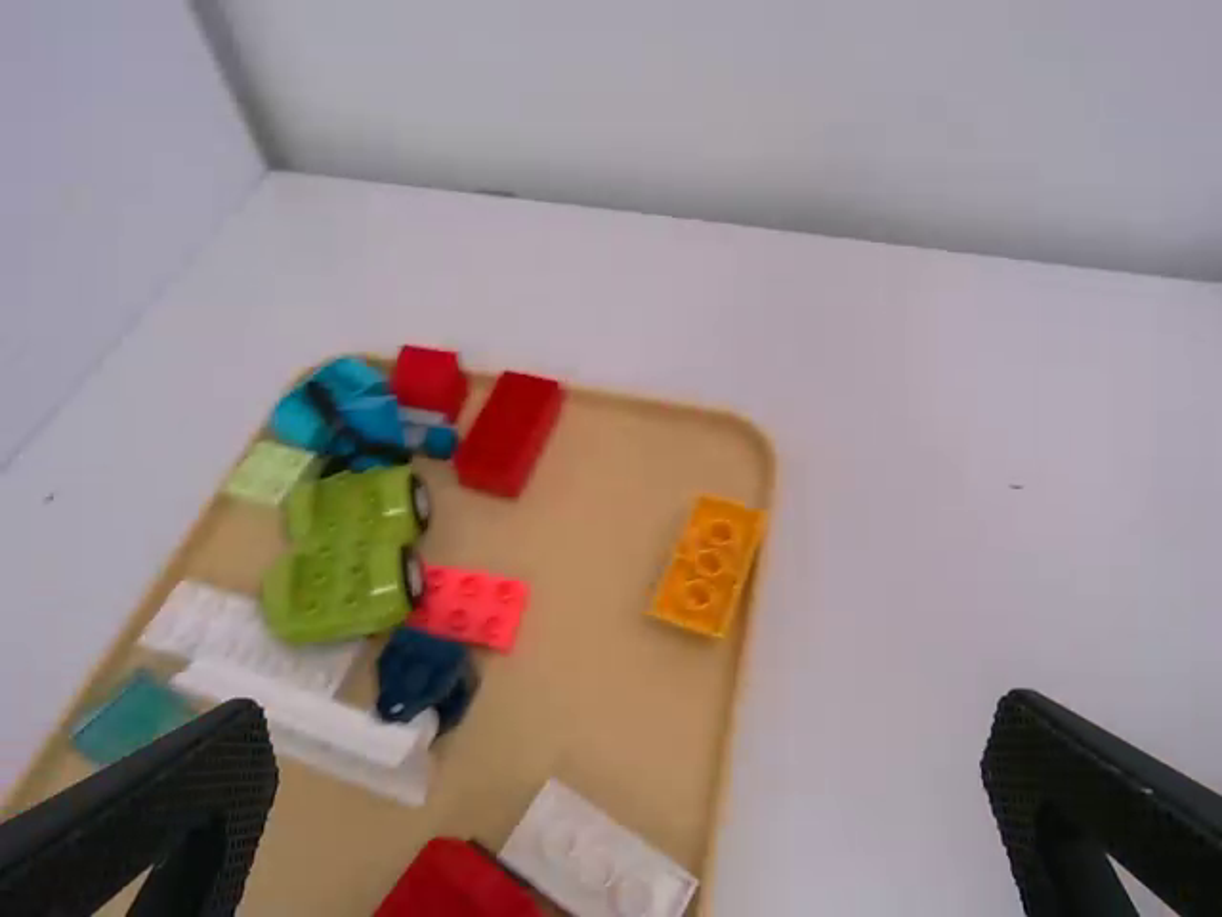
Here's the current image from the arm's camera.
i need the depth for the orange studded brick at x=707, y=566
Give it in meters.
Around 0.324 meters.
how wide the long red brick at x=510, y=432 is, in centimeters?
Maybe 3.6 centimeters.
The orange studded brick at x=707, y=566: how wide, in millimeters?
35 millimeters, roughly.
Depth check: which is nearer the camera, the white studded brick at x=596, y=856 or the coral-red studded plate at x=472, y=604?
That would be the white studded brick.
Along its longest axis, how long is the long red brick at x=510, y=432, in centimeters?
Somewhere around 6.8 centimeters.
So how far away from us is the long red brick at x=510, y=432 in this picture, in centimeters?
36.9 centimeters or so.
